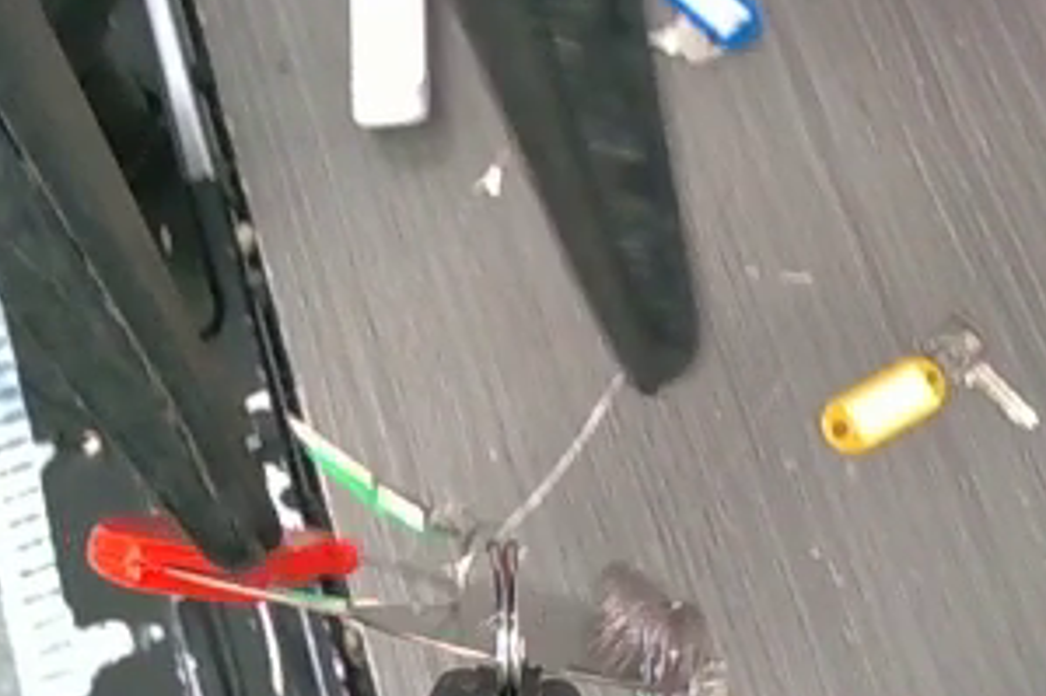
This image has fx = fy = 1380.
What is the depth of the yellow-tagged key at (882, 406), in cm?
51.3
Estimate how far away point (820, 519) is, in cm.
51.0
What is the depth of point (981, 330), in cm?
51.4
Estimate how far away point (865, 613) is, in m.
0.502
